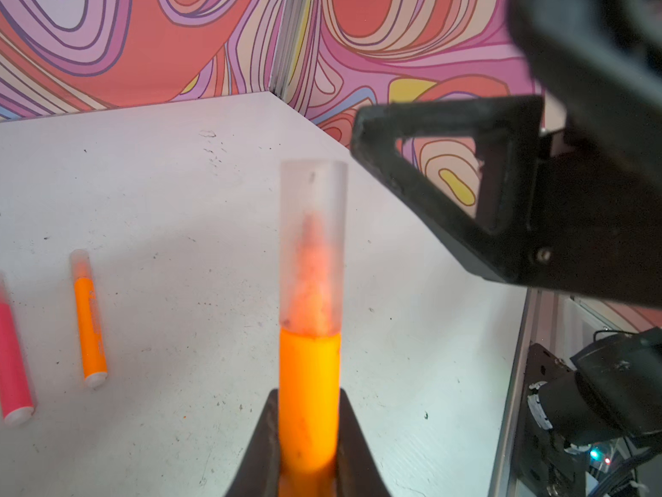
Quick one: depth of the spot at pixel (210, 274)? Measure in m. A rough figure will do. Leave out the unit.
0.32
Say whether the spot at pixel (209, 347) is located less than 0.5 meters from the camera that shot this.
Yes
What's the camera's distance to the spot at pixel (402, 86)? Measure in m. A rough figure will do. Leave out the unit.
0.61
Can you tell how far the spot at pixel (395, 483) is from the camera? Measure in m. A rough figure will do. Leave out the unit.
0.27
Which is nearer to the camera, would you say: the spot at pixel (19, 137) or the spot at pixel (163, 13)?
spot at pixel (19, 137)
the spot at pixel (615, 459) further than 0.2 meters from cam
Yes
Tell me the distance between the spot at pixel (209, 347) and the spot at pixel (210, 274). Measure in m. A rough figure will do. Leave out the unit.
0.08
